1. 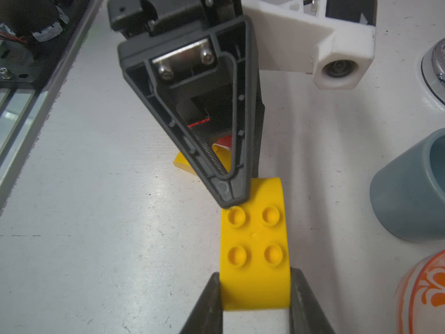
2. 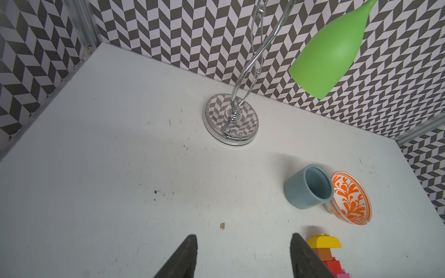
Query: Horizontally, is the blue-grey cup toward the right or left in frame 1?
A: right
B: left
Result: A
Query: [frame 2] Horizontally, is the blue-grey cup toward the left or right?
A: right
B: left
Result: A
